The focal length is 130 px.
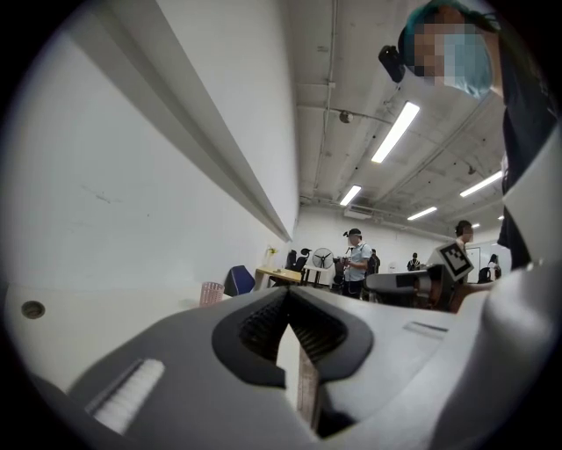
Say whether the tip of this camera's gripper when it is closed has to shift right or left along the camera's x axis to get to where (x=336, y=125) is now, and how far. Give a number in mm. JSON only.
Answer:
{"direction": "right", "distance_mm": 978}

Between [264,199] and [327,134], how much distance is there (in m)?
2.088

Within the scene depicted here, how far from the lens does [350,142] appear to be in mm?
2282

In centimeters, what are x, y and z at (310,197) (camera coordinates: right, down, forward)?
(101.6, -96.7, 469.3)

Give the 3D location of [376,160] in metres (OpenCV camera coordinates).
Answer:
(1.657, -1.124, 1.920)

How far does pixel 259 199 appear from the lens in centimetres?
131.6

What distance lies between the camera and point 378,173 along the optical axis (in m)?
2.894

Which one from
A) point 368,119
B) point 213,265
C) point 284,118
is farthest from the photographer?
point 368,119

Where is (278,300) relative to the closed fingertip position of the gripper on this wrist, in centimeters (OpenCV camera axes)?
(-1.1, 0.6, -1.6)

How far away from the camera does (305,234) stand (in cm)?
487.6

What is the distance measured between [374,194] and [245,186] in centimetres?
438.6

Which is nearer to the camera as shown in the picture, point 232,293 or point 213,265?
point 213,265

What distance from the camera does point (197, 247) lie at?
651 mm

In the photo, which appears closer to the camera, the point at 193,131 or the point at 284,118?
the point at 193,131

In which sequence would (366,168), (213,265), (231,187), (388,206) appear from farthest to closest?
(388,206) → (366,168) → (231,187) → (213,265)

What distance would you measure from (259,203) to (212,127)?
0.975 metres

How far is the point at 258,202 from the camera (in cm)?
140.3

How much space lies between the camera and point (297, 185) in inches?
128.46

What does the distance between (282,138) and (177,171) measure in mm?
1169

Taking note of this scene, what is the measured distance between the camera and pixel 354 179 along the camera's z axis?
11.161 ft

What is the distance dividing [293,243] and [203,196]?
4382 mm

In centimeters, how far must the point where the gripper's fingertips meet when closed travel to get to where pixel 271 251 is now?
203.5

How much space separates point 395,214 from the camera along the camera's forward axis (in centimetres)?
395.2

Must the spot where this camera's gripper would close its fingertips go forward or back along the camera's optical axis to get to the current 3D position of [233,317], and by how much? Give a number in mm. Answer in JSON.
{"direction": "back", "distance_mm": 49}

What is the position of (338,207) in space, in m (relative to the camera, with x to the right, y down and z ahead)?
(2.198, -0.630, 4.940)

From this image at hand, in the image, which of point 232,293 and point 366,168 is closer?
point 232,293

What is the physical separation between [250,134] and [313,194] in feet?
13.506
